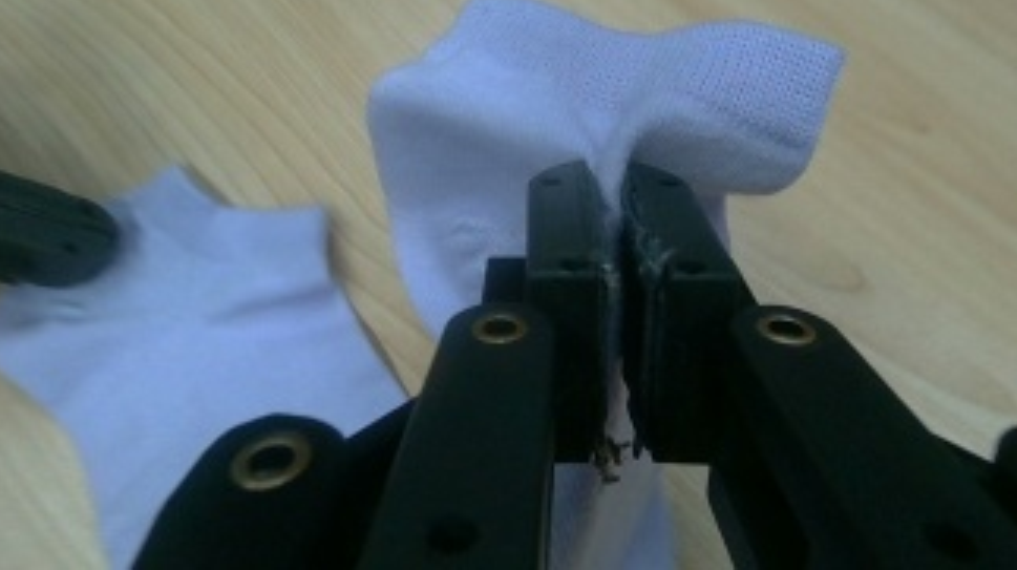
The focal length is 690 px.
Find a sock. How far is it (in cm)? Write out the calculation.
Pixel: (209, 341)
Edge pixels: (59, 420), (327, 261)
Span in pixels = sqrt((327 - 59)^2 + (420 - 261)^2) = 312 px
Physical span ≈ 8.4 cm
Depth = focal length * physical span / span in pixels = 690 * 8.4 / 312 = 18.6 cm
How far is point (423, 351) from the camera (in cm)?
19.9
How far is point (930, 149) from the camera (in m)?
0.230
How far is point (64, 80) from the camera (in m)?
0.245
